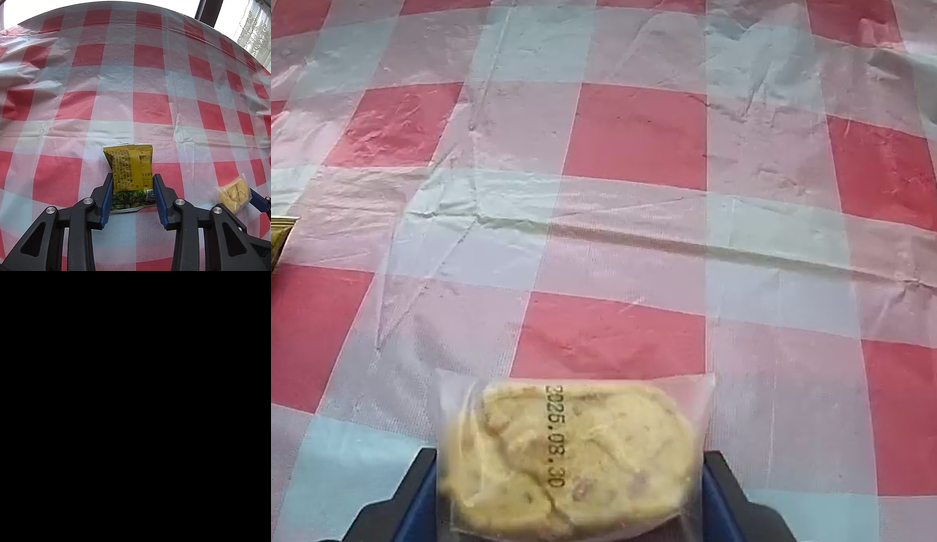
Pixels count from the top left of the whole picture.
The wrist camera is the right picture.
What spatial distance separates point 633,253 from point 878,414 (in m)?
0.10

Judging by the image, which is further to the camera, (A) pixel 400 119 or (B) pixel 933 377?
(A) pixel 400 119

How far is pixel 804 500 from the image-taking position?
11.7 cm

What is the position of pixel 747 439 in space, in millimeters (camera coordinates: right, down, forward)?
(41, 46, 129)

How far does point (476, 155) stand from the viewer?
0.642 ft

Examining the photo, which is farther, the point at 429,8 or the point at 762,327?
the point at 429,8

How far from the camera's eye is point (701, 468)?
10.6 cm

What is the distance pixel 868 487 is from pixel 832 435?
20 millimetres

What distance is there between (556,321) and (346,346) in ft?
0.22

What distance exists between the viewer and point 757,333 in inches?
5.95

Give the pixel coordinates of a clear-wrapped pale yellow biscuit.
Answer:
(567, 460)

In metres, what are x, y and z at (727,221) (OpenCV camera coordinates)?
(0.045, -0.019, 0.178)

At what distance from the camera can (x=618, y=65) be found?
0.22 m

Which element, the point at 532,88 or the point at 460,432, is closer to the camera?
the point at 460,432

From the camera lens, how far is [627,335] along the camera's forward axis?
0.487ft

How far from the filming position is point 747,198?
0.18 m

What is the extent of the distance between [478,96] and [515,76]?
0.02 meters

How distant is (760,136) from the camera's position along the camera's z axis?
0.20 meters
